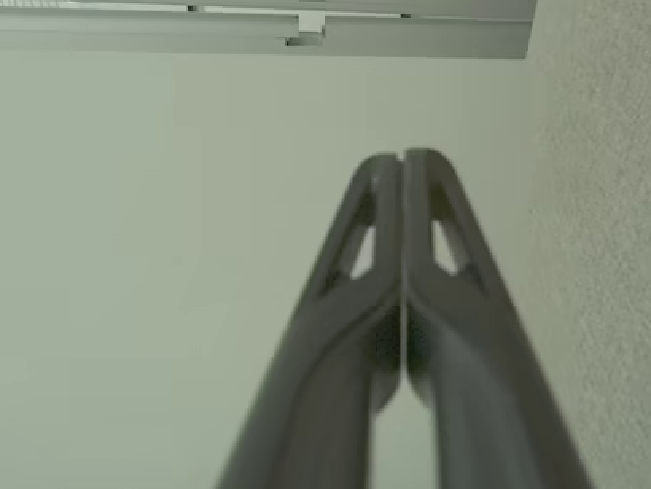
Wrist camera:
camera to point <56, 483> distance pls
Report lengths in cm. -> 118.1 centimeters
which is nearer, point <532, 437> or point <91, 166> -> point <532, 437>
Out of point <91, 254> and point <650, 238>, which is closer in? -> point <650, 238>
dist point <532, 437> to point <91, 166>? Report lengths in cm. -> 82.0 centimeters
